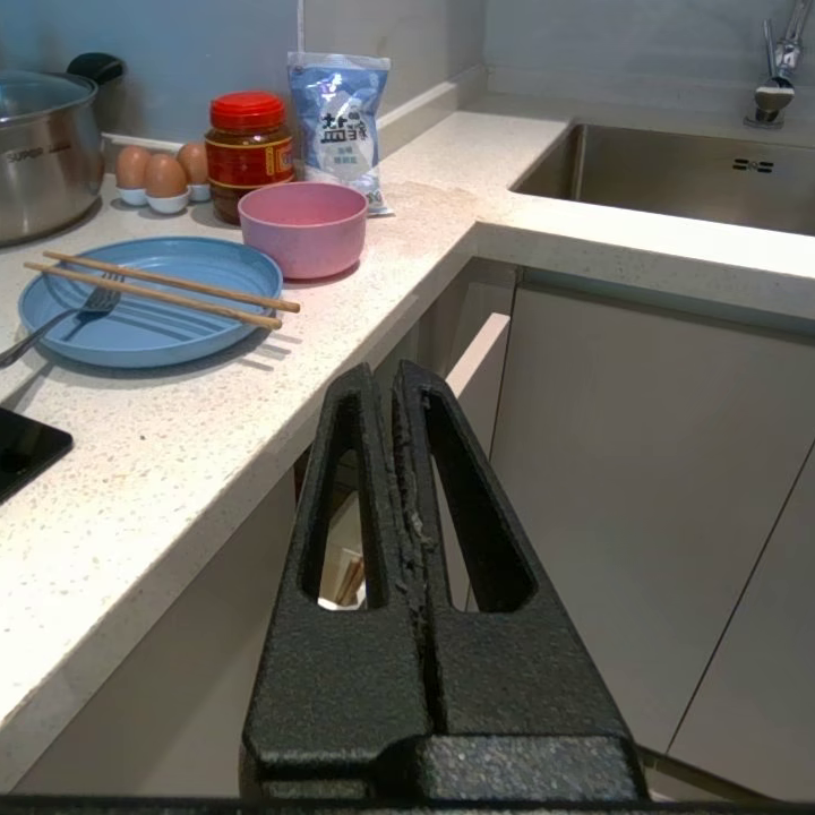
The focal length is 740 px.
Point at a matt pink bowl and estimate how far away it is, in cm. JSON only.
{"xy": [307, 241], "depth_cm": 61.5}
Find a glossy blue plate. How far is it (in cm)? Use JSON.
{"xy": [151, 335], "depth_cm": 55.6}
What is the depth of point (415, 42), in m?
0.929
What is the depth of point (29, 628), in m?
0.345
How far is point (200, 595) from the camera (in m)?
0.476
